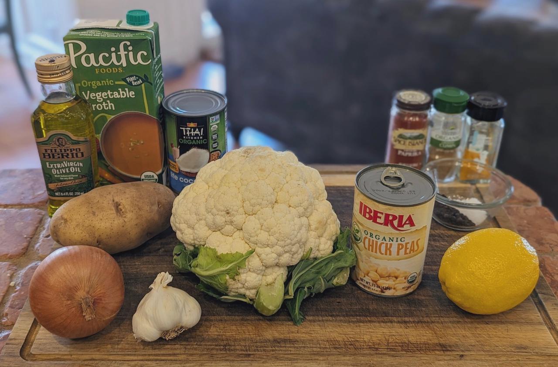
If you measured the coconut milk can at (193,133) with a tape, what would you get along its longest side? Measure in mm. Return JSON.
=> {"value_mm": 117}
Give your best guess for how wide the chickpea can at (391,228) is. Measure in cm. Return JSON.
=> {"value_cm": 7.6}
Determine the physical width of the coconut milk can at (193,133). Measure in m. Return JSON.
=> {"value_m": 0.067}
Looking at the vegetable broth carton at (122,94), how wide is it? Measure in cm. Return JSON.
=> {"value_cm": 9.1}
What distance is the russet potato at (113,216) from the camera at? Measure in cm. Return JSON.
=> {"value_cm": 86.8}
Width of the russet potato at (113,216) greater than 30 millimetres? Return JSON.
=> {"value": true}
